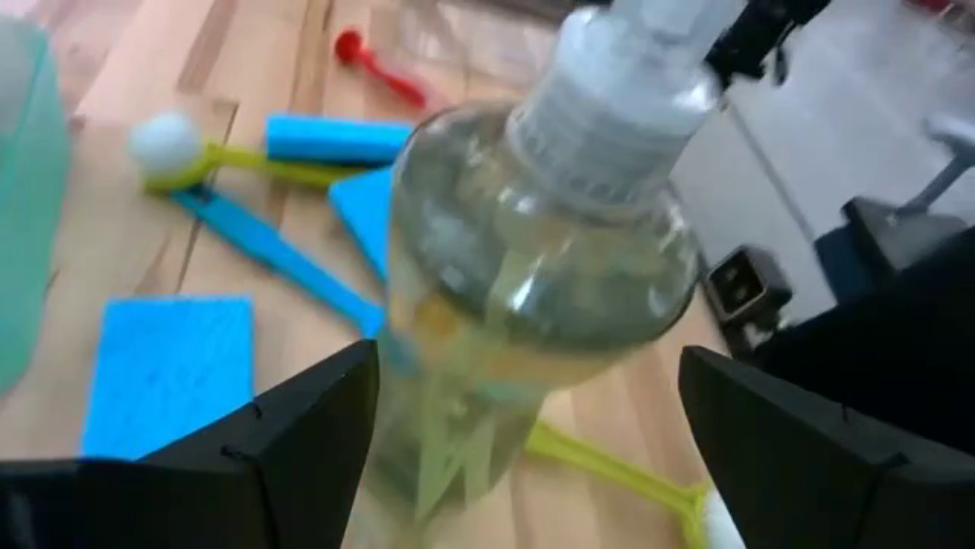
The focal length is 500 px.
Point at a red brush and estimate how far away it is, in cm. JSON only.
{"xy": [354, 54], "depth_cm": 43.3}
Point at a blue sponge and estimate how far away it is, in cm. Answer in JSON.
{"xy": [174, 366], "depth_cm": 23.3}
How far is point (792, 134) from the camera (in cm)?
248.5
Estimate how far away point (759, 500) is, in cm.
8.1
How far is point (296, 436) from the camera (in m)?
0.069
